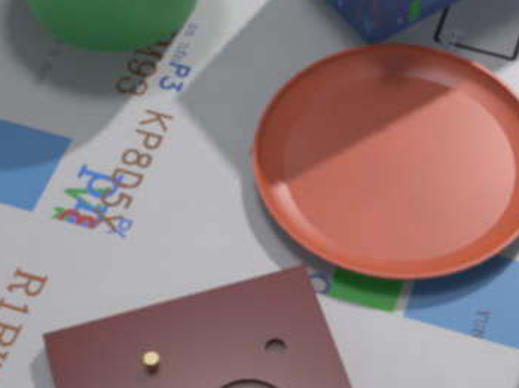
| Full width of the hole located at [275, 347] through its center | 1.1 cm |
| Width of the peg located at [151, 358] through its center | 0.7 cm |
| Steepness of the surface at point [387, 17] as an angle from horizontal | 90 deg |
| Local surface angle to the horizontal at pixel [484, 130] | 0 deg |
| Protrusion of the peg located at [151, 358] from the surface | 0.7 cm |
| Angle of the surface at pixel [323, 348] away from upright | 90 deg |
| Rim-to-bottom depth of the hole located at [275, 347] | 0.4 cm |
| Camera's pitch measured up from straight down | 36 deg |
